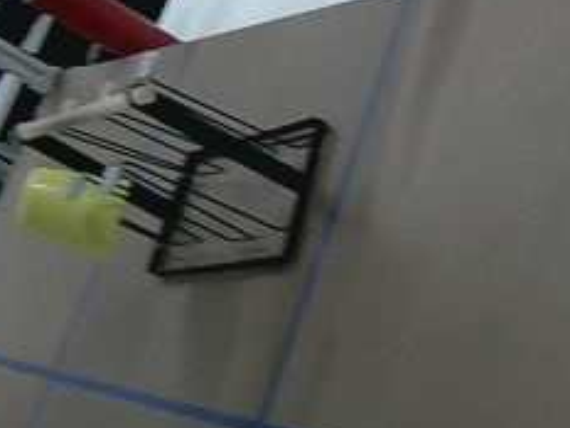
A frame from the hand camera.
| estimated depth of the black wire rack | 95.5 cm |
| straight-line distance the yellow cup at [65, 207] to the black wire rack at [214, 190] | 12.2 cm |
